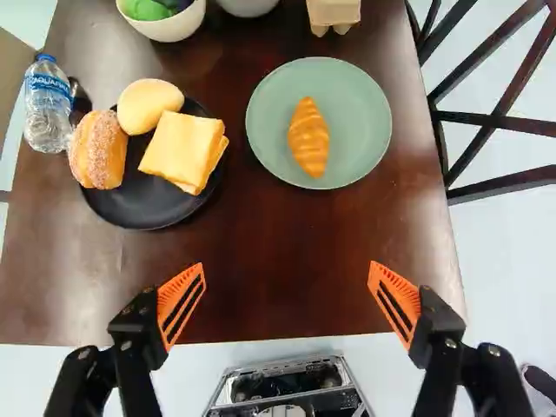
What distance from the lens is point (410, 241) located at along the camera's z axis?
1.125 ft

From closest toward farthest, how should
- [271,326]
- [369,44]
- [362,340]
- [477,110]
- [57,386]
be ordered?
[57,386] < [271,326] < [369,44] < [362,340] < [477,110]

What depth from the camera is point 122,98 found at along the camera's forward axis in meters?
0.326

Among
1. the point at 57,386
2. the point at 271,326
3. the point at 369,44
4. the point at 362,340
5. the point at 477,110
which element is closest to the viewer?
the point at 57,386

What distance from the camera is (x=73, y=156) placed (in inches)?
12.24

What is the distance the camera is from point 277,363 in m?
0.957

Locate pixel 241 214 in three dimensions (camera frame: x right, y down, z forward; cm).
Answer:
(-7.7, -0.7, 35.4)

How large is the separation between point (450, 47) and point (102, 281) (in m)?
1.965

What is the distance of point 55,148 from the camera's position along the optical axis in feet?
1.159

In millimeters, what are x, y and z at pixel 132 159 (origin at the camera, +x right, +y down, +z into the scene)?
(-277, -107, 372)

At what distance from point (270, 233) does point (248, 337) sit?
165 millimetres

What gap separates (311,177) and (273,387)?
3.133 ft

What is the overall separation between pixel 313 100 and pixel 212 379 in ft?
3.935

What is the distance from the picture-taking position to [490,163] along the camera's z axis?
3.618 ft

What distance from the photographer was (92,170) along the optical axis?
31.5 centimetres

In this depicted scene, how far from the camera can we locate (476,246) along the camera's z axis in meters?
1.038

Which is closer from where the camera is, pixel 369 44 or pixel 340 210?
pixel 340 210

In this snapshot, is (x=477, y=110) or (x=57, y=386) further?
(x=477, y=110)

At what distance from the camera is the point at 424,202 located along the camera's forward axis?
0.353 m

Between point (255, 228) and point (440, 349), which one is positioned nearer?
point (440, 349)

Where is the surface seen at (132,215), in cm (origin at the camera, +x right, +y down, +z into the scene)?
(-25.9, -0.6, 34.9)

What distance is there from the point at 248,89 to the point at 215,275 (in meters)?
0.346

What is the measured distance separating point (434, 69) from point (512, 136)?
584 mm
